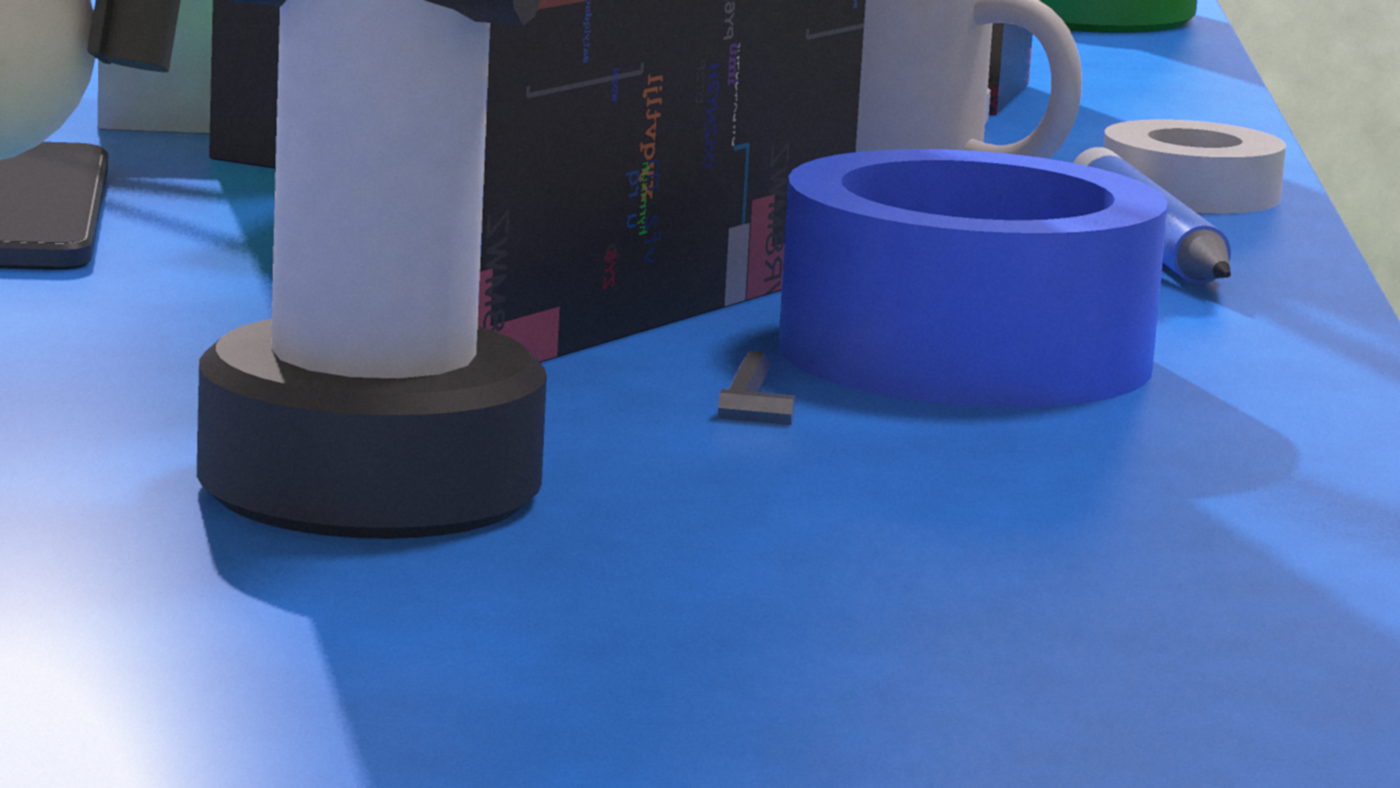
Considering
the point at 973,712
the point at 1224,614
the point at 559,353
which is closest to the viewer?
the point at 973,712

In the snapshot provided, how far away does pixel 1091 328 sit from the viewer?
1062mm

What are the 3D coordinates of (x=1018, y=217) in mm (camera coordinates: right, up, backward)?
(91, 51, -1133)

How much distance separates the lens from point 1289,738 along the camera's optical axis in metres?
0.819

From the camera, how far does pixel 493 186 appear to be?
1.042 meters

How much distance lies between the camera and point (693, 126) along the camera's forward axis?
43.86 inches

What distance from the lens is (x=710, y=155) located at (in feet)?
3.688

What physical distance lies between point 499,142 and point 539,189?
2.4cm

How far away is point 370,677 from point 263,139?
496mm

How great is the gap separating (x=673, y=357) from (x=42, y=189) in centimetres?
23.4

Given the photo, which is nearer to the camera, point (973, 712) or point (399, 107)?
point (973, 712)

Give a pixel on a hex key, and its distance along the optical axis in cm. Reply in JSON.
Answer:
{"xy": [751, 400], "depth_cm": 102.9}

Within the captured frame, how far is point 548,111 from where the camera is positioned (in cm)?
105.5

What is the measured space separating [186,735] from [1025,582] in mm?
219

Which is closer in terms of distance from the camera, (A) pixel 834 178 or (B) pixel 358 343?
(B) pixel 358 343

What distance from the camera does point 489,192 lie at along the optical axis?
1.041 metres

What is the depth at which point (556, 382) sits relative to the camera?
1.058 metres

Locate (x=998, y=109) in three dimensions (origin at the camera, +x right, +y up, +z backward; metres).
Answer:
(0.110, 0.104, -1.450)
